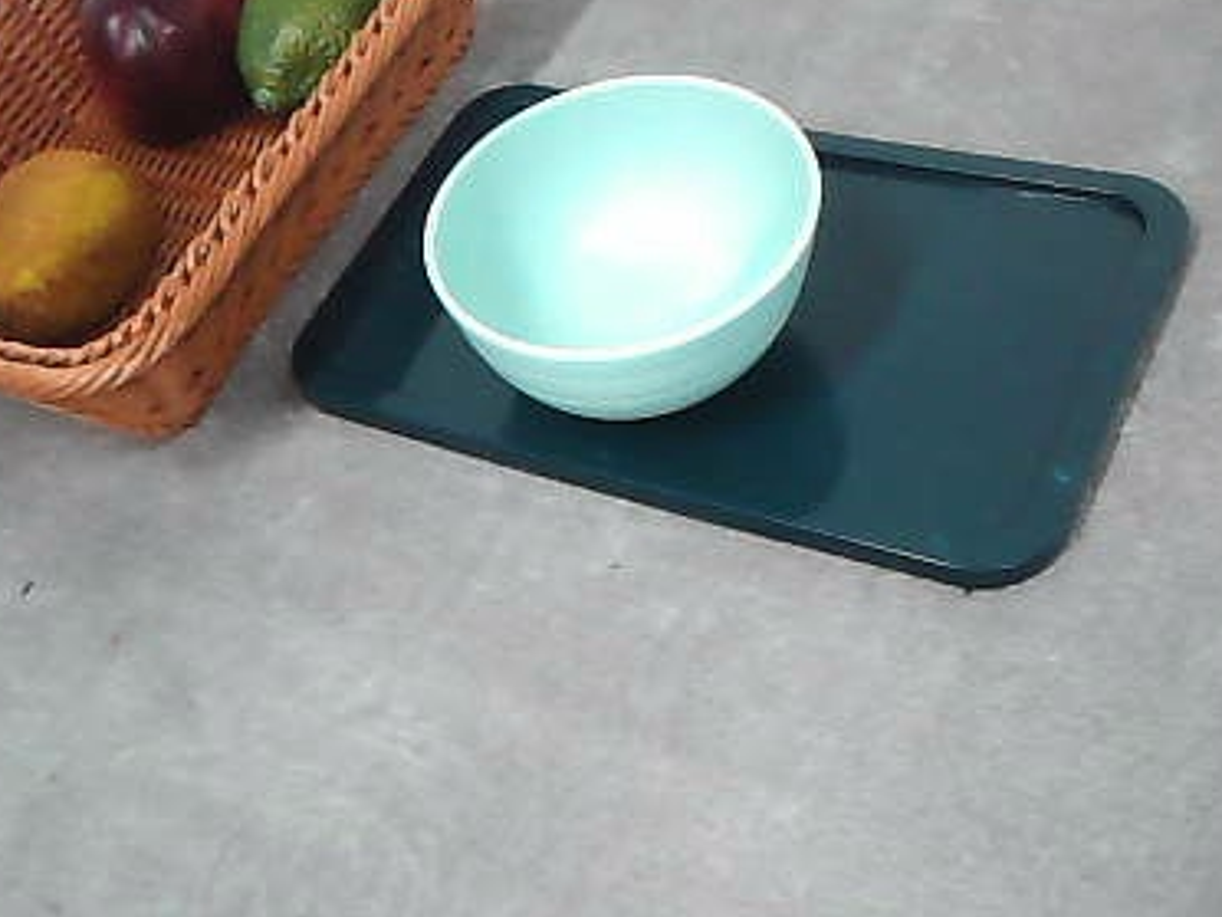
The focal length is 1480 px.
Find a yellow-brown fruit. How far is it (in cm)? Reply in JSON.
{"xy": [57, 244], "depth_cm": 49.4}
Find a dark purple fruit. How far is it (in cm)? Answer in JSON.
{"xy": [152, 37], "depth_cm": 53.7}
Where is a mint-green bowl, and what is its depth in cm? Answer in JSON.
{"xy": [622, 238], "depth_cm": 49.5}
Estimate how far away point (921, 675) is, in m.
0.41
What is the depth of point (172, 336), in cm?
45.8
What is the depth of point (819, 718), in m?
0.41
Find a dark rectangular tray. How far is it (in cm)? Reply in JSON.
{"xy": [970, 366], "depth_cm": 45.6}
